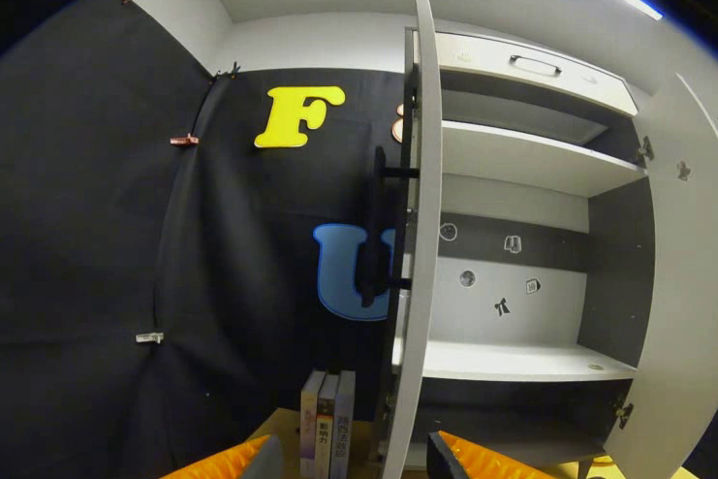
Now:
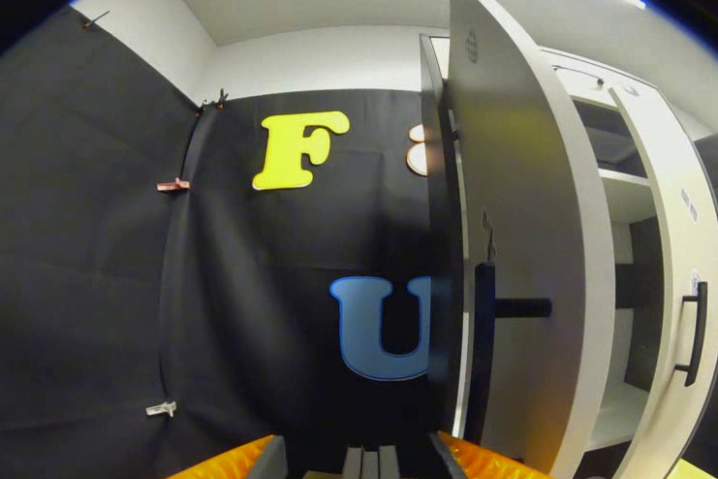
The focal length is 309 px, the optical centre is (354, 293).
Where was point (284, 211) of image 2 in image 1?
[279, 167]
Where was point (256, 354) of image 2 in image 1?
[241, 290]
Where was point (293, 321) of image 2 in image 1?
[277, 261]
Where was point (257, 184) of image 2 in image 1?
[258, 143]
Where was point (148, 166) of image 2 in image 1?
[164, 122]
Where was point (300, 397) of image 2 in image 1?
[277, 331]
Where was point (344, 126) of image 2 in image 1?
[340, 99]
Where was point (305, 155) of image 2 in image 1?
[303, 121]
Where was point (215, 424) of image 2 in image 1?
[197, 355]
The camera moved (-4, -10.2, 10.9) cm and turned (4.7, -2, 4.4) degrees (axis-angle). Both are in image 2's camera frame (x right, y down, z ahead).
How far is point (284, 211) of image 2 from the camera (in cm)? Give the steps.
In image 1: (279, 167)
Lens distortion: too large to triangulate
Depth ≈ 83.3 cm
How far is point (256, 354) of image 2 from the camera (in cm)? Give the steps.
In image 1: (241, 290)
Lens distortion: too large to triangulate
Depth ≈ 81.8 cm
